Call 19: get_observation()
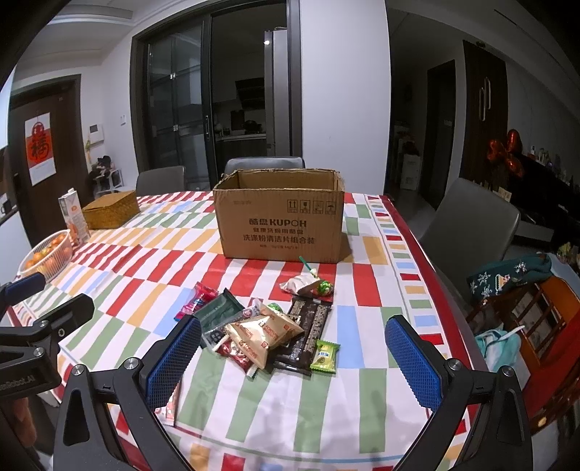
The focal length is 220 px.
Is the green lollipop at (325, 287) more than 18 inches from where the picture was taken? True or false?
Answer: False.
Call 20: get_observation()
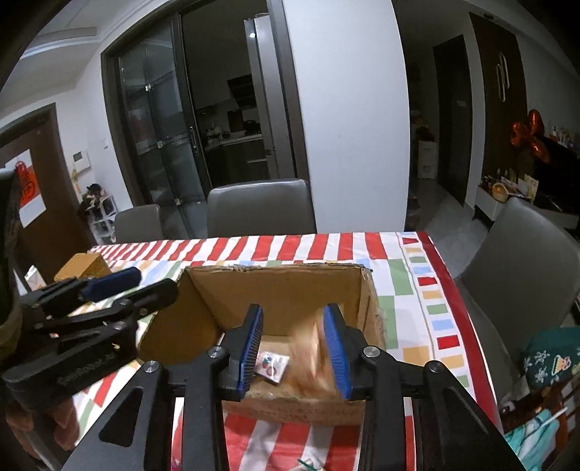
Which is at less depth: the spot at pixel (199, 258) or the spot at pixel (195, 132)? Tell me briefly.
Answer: The spot at pixel (199, 258).
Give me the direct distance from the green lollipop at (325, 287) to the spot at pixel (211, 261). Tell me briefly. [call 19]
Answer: Roughly 9.6 inches in a straight line.
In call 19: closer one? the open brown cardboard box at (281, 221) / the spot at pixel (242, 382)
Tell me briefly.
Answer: The spot at pixel (242, 382) is nearer.
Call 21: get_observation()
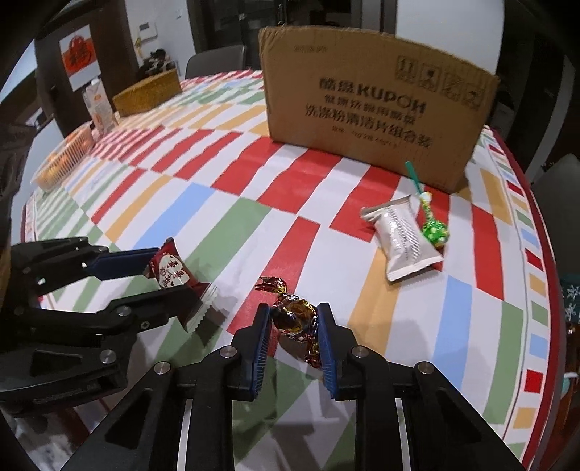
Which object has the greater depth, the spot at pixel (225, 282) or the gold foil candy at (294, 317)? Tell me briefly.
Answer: Probably the spot at pixel (225, 282).
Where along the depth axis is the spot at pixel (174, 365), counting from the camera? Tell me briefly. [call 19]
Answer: Roughly 2.9 inches.
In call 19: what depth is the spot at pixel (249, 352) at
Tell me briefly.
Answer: I'd say 9.4 inches.
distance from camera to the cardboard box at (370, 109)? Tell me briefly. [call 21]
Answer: 6.9 inches, roughly.
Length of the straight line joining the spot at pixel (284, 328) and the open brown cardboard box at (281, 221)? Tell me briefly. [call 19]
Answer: Best guess: 7.8 inches.
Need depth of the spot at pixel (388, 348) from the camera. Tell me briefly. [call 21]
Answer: Looks like 5.1 inches.
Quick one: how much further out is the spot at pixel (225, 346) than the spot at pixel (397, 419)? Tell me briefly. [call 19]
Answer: The gap is 3.1 inches.
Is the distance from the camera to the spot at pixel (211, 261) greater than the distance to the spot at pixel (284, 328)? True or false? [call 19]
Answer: True.
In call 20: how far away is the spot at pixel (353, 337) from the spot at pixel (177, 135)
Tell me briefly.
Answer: I get 68.7 inches.
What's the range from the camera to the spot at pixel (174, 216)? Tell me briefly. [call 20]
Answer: Its depth is about 69.4 inches.
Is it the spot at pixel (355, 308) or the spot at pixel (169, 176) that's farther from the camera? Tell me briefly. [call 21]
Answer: The spot at pixel (169, 176) is more distant.
